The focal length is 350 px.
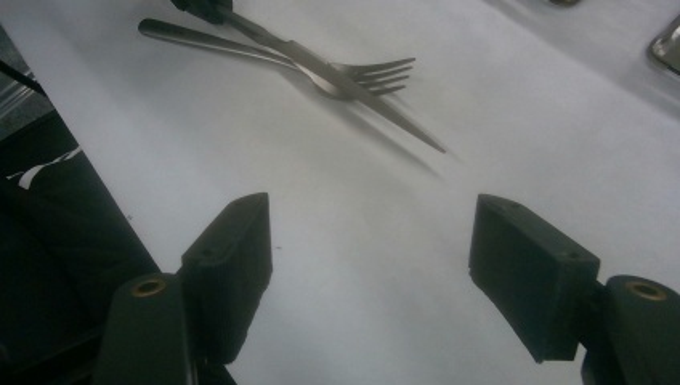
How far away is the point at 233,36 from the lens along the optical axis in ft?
0.732

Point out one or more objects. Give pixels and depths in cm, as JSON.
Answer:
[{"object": "fork", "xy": [353, 76], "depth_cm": 20.4}, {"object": "knife", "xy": [401, 121], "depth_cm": 19.2}]

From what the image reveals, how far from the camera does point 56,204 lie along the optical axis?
0.252 meters

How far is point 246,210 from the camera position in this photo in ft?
0.293

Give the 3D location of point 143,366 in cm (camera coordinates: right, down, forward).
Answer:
(-2.8, 2.5, 4.9)

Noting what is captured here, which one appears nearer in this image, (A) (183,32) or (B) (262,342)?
(B) (262,342)

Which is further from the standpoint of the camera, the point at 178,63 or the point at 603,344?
the point at 178,63

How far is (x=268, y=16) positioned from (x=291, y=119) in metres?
0.078

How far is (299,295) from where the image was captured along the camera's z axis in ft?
0.567

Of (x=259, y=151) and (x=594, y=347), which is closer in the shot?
(x=594, y=347)

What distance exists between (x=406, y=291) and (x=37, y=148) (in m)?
0.398

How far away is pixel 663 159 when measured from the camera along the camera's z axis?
0.168 metres

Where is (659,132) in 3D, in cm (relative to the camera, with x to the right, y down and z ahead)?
(15.9, -3.0, 17.2)

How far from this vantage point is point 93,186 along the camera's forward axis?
0.840 ft

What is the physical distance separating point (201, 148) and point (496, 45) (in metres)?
0.180

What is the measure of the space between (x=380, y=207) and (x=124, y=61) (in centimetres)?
19.6

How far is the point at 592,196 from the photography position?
16.8cm

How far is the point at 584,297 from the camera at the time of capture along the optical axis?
6.7cm
